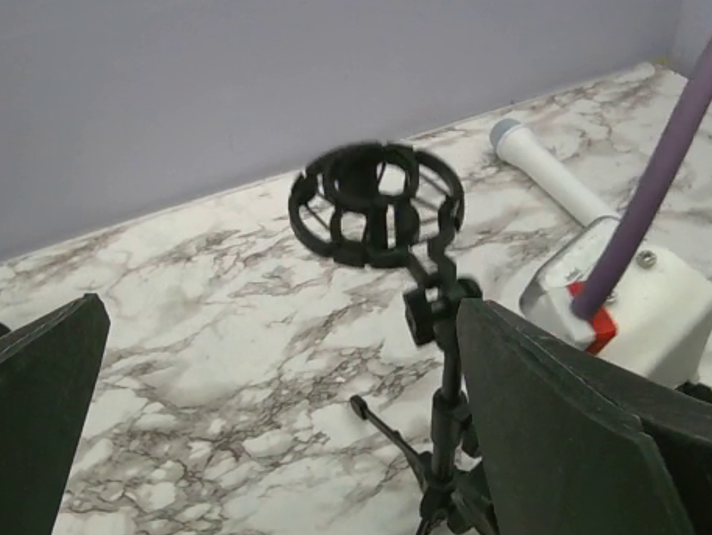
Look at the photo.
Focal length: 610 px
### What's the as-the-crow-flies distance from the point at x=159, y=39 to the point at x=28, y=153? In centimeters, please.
~18.3 centimeters

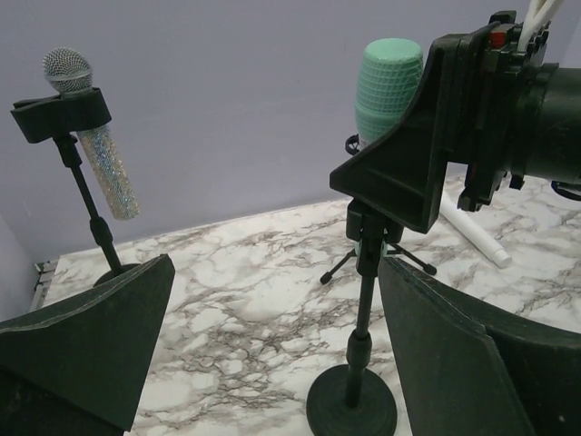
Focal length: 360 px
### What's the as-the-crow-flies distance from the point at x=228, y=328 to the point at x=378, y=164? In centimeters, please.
~40.6 centimeters

